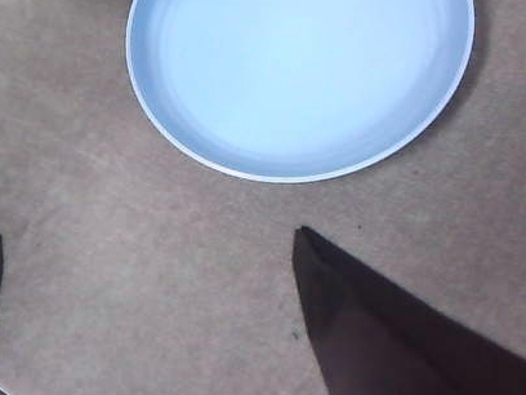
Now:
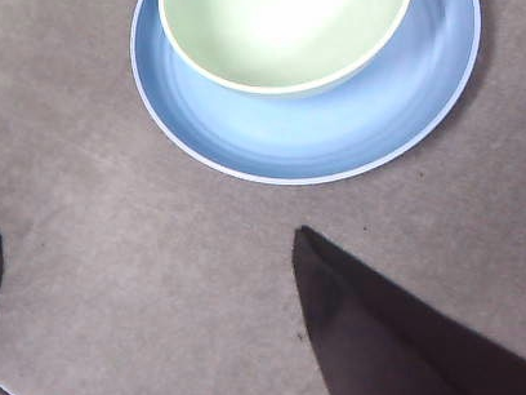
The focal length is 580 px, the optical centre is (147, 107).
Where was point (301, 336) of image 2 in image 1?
[296, 335]
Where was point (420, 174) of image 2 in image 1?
[414, 172]
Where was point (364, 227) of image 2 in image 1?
[358, 226]
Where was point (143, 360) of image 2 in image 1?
[139, 359]
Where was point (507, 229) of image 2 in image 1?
[501, 227]
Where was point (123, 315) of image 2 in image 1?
[119, 314]
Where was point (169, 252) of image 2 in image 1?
[165, 251]
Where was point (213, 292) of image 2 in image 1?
[208, 291]
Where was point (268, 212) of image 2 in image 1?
[264, 211]
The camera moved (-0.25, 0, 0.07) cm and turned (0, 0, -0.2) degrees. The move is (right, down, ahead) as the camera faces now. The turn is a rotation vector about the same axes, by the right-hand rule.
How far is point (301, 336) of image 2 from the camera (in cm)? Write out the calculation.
In image 1: (296, 335)
Lens distortion: small
Without the rotation = (296, 335) rotated by (0, 0, 0.2) degrees = (295, 336)
Parallax in x = 295 - 301 = -6 px, too small to triangulate
Depth by eye ~ 30.6 cm
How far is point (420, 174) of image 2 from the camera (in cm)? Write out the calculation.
In image 1: (414, 172)
Lens distortion: small
Without the rotation = (414, 172) rotated by (0, 0, 0.2) degrees = (414, 173)
Parallax in x = 414 - 420 = -6 px, too small to triangulate
Depth by eye ~ 31.8 cm
